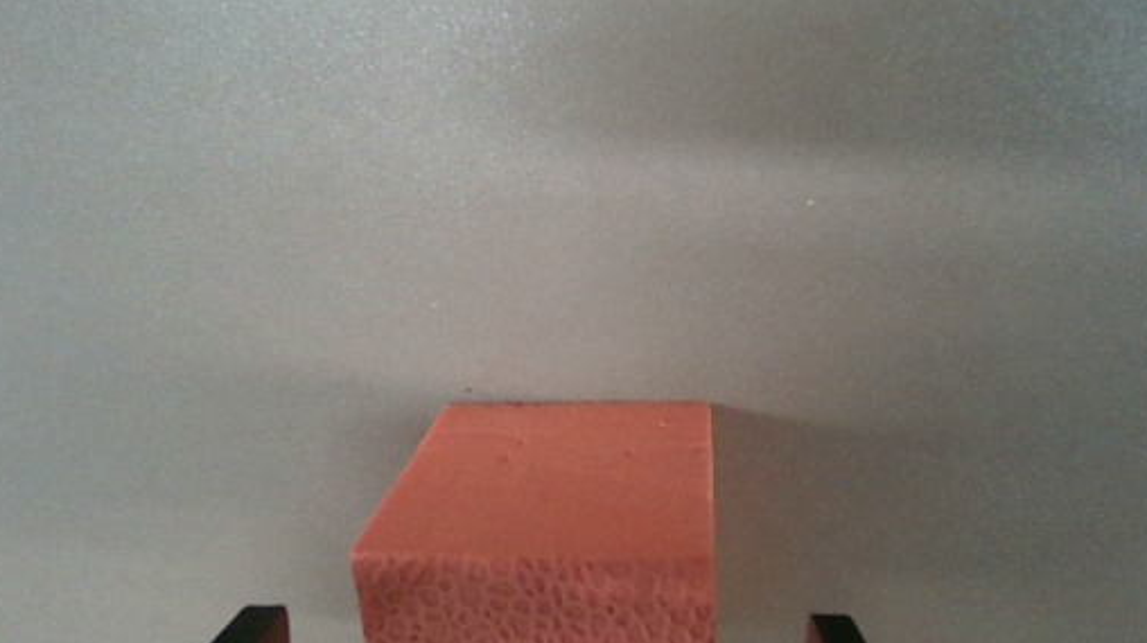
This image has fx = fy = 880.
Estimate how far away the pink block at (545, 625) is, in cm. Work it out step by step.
True size ≈ 5.9 cm
Edges: (363, 629), (713, 622)
Size in pixels = √((713 - 363)² + (629 - 622)²) = 350 px
Depth = focal length × true size / size in pixels = 880 × 5.9 / 350 = 14.8 cm
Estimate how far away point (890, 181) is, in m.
0.175
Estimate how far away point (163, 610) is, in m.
0.230
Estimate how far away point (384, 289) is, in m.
0.194
